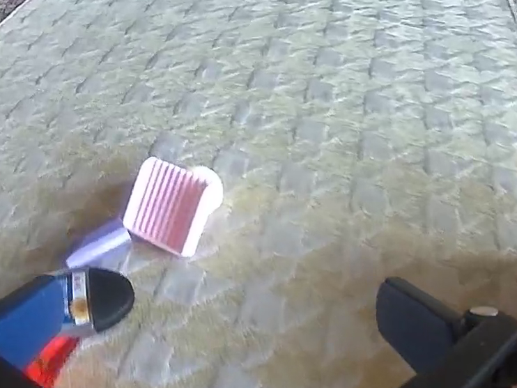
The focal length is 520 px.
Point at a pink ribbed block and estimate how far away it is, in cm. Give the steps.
Location: (169, 205)
Endpoints: (157, 246), (186, 169)
Apparent size = √((186 - 157)² + (246 - 169)²) = 82 px
True size ≈ 4.3 cm
Distance = focal length · true size / apparent size = 520 · 4.3 / 82 = 27.3 cm
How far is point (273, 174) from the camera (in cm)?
30.9
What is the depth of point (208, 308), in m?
0.25
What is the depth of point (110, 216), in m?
0.29
